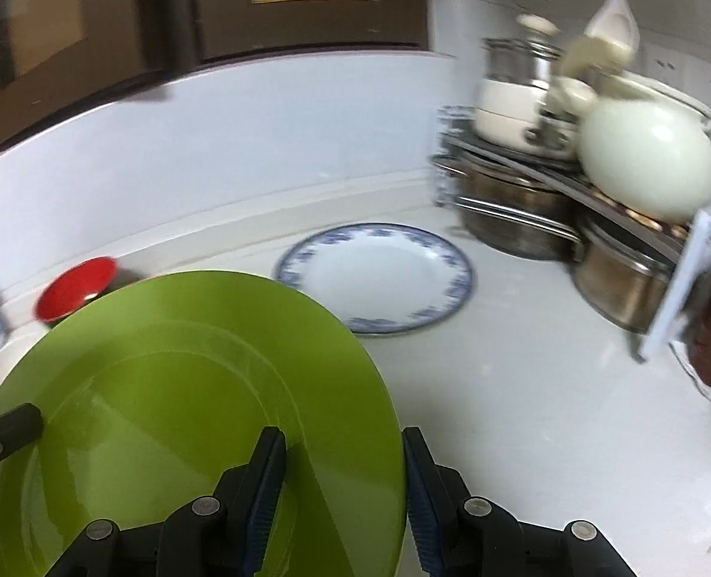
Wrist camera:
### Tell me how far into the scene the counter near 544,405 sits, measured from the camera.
Estimated at 25.5 centimetres.

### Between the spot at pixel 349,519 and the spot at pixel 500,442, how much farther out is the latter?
About 14.8 centimetres.

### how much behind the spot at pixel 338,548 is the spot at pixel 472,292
My estimate is 30.2 centimetres.

